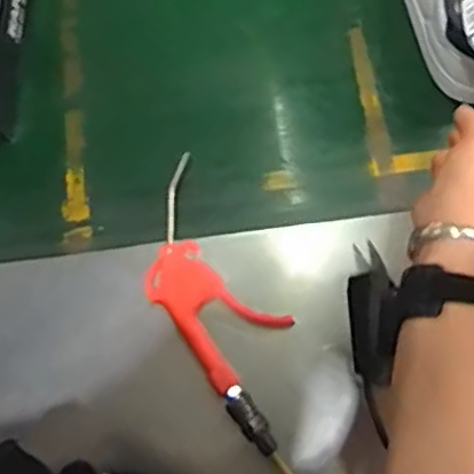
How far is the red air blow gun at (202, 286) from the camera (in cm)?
59.2
